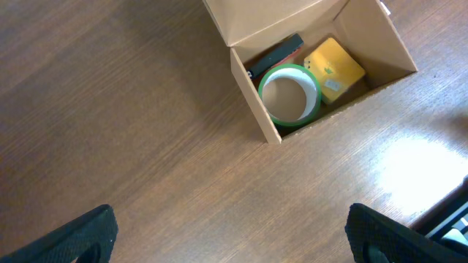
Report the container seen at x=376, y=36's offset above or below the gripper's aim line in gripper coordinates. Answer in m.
0.05 meters up.
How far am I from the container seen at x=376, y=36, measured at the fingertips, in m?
0.33 meters.
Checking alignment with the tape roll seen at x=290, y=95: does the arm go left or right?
Right.
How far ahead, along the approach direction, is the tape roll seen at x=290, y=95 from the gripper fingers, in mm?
305 millimeters.
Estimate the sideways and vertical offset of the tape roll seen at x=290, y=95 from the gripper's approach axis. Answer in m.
0.09 meters right / 0.04 meters down.
